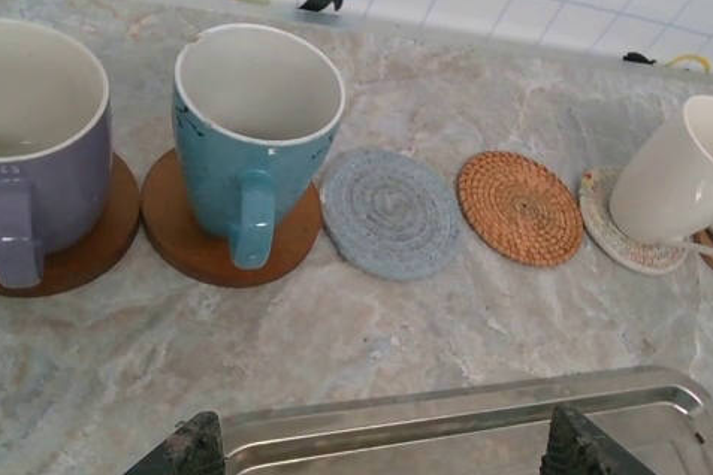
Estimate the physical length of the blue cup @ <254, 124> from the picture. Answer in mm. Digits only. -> 107
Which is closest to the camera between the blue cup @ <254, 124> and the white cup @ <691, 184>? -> blue cup
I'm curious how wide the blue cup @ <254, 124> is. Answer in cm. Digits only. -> 7.4
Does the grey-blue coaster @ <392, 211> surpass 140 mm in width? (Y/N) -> N
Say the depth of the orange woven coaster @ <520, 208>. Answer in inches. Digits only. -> 17.8
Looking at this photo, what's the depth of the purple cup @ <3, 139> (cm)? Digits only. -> 31.9
